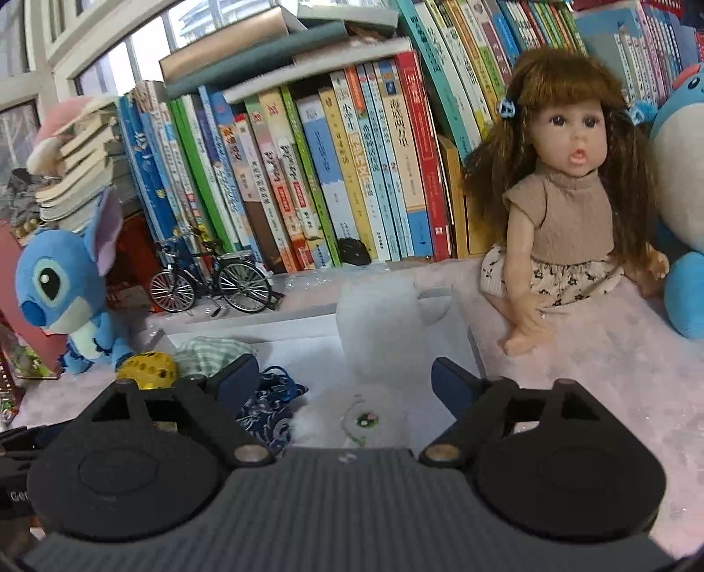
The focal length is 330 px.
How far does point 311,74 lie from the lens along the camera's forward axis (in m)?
0.287

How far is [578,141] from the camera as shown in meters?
0.179

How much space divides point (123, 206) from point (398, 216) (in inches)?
13.33

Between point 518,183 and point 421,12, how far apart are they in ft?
0.714

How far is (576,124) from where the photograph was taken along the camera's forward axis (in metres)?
0.177

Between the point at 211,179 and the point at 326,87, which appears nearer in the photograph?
the point at 326,87

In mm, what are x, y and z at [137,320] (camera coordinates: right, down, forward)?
(-294, 55, 387)

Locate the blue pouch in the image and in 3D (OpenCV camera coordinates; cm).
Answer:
(268, 408), at (-5.2, 8.3, 19.6)

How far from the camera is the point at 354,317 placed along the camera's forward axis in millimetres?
222

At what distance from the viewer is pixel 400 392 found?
0.716 ft

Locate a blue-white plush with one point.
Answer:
(682, 175)

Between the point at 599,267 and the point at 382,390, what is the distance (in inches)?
9.25

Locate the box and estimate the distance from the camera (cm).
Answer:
(264,326), 29.0 cm

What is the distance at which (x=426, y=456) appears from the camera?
0.056 meters

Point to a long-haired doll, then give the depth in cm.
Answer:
[567,212], 22.2 cm

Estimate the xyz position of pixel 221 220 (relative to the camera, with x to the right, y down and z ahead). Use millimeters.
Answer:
(-155, -74, 377)

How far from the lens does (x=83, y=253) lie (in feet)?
0.899

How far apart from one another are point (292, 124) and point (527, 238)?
0.261m

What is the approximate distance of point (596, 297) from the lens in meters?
0.240

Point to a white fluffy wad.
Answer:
[382, 317]

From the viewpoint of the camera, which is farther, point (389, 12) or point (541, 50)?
point (389, 12)

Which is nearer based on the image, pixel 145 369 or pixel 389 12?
pixel 145 369
